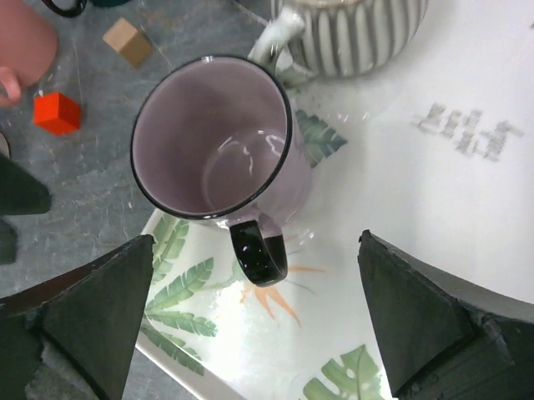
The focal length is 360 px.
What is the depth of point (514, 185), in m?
0.22
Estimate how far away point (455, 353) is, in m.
0.08
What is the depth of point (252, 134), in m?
0.26
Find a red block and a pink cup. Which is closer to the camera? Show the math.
Red block: pixel (58, 112), depth ≈ 29.9 cm
Pink cup: pixel (220, 162), depth ≈ 27.0 cm
Compare the depths: 27.0 < 29.9
Answer: pink cup
